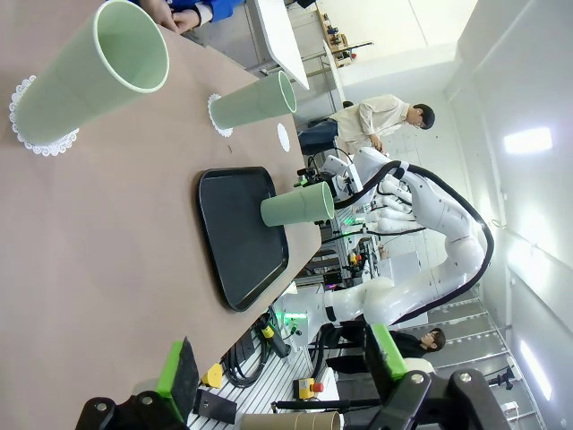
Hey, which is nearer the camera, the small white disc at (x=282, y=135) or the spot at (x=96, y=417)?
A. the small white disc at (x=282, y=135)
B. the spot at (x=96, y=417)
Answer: B.
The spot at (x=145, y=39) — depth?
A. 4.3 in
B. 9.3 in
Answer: B.
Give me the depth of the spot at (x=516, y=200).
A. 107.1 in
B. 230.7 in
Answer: A.
